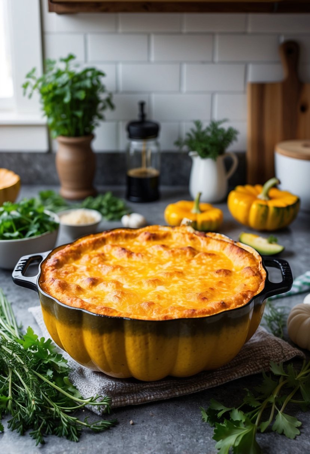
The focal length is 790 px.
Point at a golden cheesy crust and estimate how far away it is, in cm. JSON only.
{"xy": [153, 273], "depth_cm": 97.2}
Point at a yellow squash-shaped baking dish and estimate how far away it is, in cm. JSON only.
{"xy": [151, 335], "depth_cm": 85.1}
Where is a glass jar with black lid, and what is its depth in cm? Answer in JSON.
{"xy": [143, 159], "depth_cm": 162.7}
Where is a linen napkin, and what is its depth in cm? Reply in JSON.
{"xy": [174, 385], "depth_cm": 93.1}
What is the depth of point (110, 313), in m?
0.860
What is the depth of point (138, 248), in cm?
104.8
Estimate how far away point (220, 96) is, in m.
1.650
